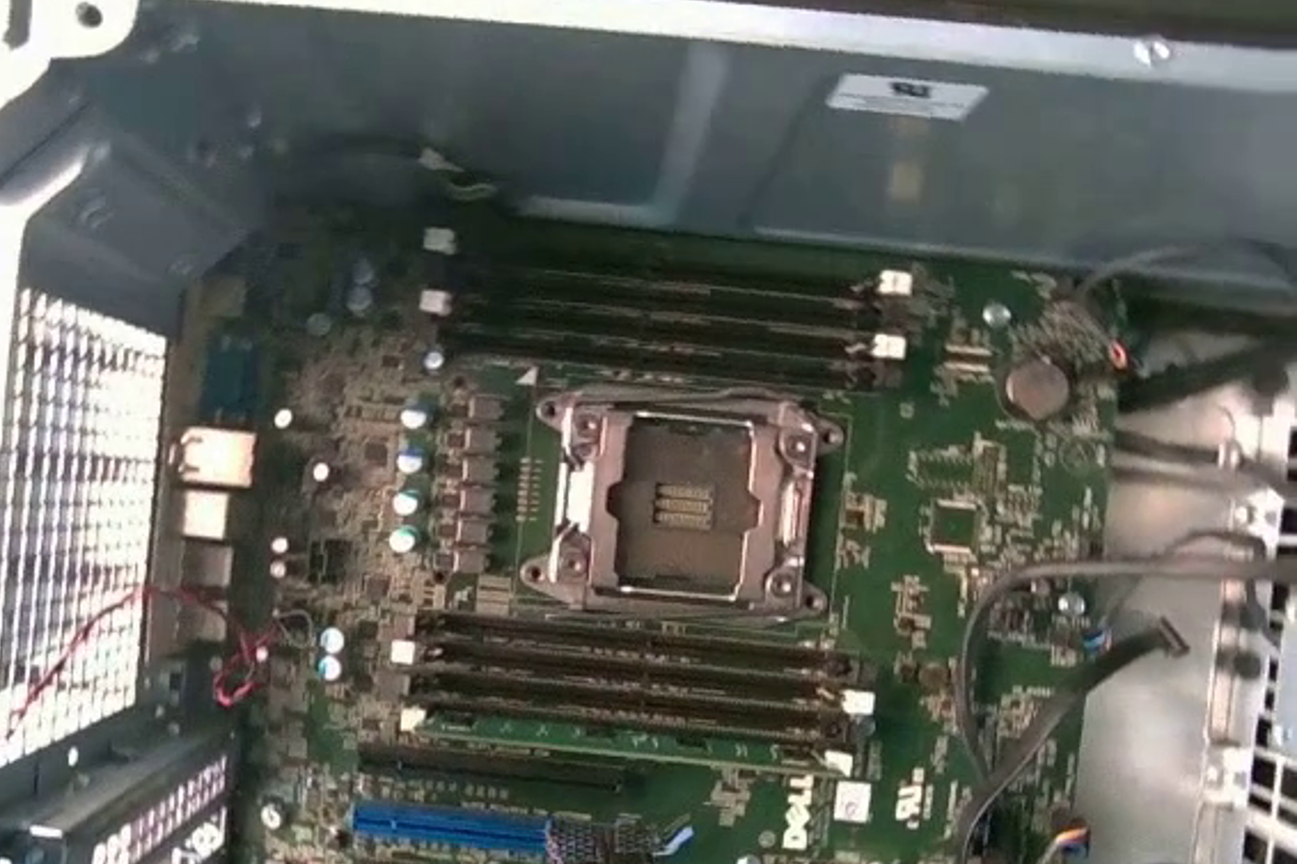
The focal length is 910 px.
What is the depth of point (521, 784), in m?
0.310
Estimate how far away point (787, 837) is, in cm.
30.7
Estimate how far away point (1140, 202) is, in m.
0.240
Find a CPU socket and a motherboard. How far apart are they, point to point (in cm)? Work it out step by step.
CPU socket: pixel (684, 487), depth ~ 30.5 cm
Motherboard: pixel (638, 521), depth ~ 30.5 cm
Offset in the image plane ~ 1.9 cm
Depth offset = 30.5 - 30.5 = 0.0 cm
Total distance = sqrt(offset in the image plane**2 + depth offset**2) = sqrt(1.9**2 + 0.0**2) = 1.9 cm
